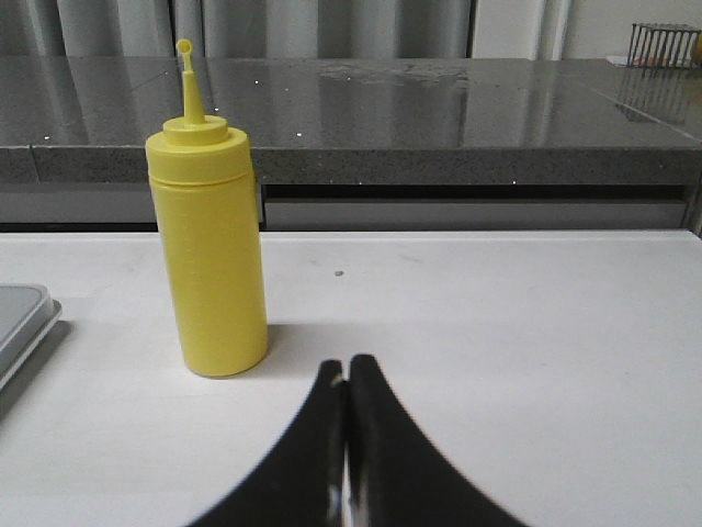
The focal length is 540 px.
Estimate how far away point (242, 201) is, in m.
0.331
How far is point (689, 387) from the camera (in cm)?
37.3
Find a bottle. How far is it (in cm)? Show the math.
Pixel: (201, 169)
Endpoints: (156, 215), (255, 199)
Apparent size = sqrt((255 - 156)**2 + (215 - 199)**2) = 100 px
Actual size ~ 6.0 cm
Depth = focal length * actual size / apparent size = 540 * 6.0 / 100 = 32.4 cm
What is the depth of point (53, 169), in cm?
55.7
